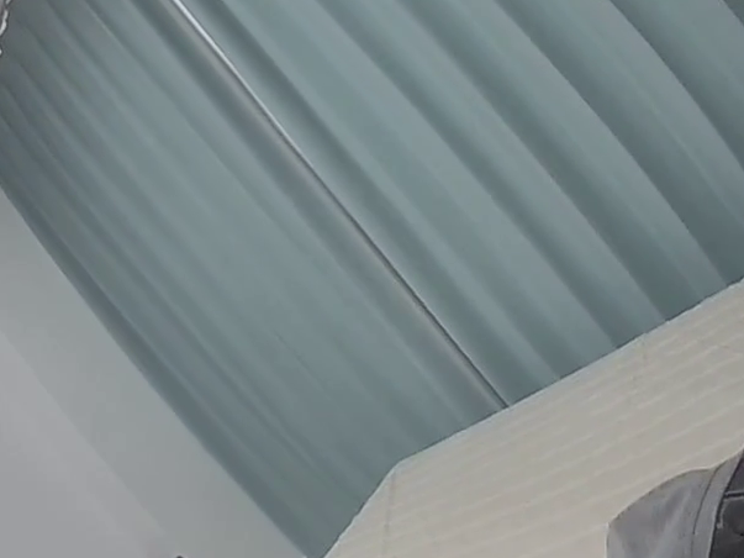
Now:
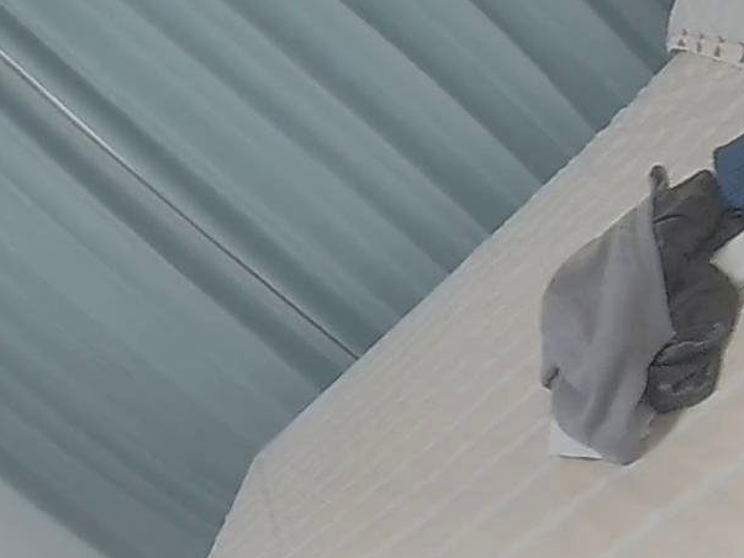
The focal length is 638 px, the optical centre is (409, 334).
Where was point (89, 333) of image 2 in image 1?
[271, 312]
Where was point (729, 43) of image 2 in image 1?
out of view
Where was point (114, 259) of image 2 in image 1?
[302, 254]
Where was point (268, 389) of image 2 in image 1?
[420, 403]
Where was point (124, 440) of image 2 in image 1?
[285, 408]
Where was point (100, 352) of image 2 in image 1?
[278, 330]
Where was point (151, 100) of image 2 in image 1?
[354, 119]
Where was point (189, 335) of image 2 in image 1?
[359, 335]
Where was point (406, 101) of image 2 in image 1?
[598, 168]
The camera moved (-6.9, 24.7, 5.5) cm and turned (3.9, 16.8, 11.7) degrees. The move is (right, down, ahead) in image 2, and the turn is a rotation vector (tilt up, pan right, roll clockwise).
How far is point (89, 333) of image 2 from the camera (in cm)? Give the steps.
Match in image 1: (271, 312)
Lens distortion: too large to triangulate
Depth by eye ≈ 207.0 cm
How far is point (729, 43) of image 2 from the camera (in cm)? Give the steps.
Match in image 1: out of view, so can't triangulate
Depth by eye ≈ 91.2 cm
